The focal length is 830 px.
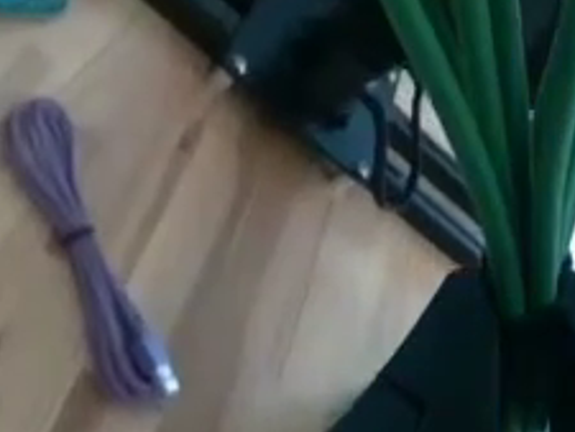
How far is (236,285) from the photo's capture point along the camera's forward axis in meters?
0.474

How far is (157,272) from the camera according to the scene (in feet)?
1.461

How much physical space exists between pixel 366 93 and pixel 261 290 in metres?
0.154

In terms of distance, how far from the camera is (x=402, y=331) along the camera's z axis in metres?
0.548

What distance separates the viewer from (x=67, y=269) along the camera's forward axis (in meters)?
0.415

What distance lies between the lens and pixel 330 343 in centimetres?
50.0

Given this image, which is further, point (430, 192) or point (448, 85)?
point (430, 192)

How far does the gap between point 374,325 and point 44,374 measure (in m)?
0.213

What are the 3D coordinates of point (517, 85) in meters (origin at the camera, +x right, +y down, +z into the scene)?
(0.025, -0.014, 0.086)

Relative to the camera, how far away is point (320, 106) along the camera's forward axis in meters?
0.539

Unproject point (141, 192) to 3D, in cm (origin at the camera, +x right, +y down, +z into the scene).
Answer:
(-7.4, -1.3, 45.9)

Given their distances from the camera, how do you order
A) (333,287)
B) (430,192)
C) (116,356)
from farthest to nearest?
(430,192)
(333,287)
(116,356)

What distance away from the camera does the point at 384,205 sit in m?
0.587

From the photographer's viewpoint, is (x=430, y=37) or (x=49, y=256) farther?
(x=49, y=256)

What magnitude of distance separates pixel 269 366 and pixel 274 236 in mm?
82

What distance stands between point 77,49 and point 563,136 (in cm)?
41.6

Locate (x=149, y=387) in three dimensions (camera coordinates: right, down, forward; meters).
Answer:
(-0.060, 0.078, 0.403)

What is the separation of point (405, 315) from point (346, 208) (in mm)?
82

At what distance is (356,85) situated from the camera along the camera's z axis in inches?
20.97

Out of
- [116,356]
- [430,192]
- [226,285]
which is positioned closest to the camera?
[116,356]

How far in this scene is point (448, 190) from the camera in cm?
62.3

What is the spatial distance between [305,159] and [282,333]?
0.127 m
